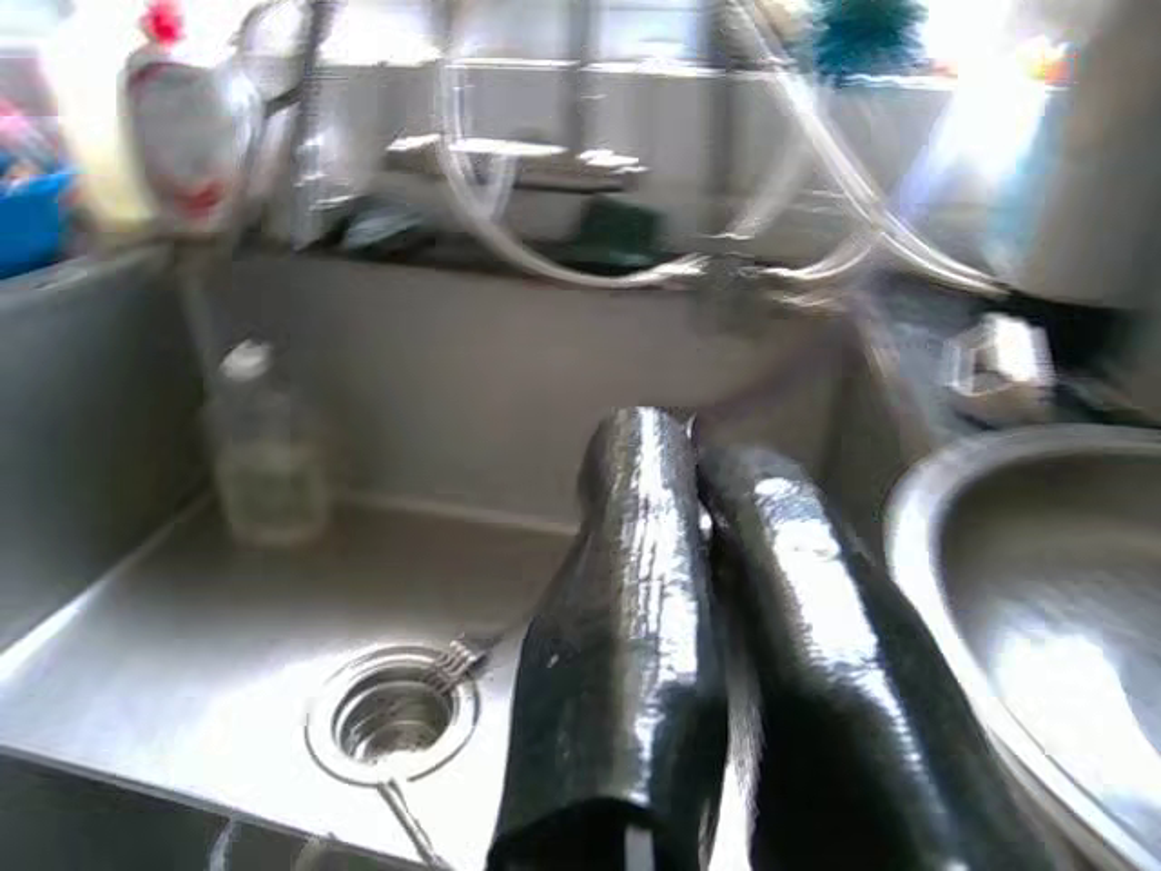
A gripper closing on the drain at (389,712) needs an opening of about 11 cm.
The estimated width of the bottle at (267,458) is 8 cm.
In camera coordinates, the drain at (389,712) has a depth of 48 cm.
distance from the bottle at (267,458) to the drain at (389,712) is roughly 22 cm
